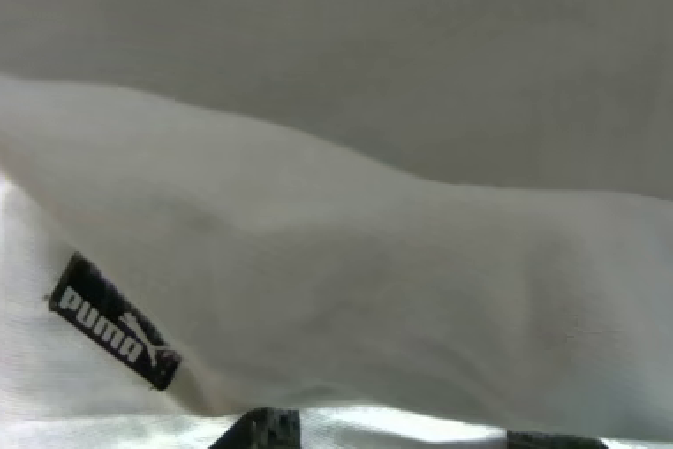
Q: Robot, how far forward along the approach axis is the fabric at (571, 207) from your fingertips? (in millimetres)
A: 9 mm
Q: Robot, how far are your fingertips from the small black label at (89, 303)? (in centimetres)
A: 5.7 cm
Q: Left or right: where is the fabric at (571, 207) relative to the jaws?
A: right
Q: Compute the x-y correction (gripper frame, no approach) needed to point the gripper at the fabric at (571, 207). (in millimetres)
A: 26 mm to the right; 35 mm up
